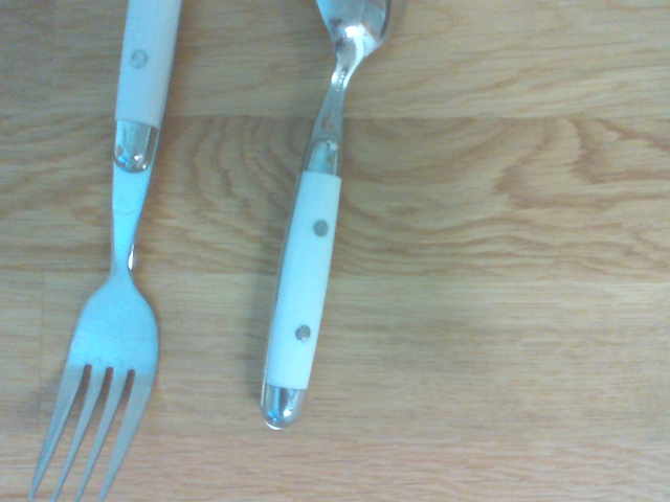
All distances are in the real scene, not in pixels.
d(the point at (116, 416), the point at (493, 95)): 16 centimetres
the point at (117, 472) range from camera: 20 centimetres
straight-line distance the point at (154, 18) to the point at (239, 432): 13 centimetres
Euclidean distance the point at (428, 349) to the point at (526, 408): 3 centimetres
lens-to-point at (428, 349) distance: 20 centimetres
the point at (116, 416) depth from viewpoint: 20 centimetres
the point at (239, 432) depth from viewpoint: 20 centimetres
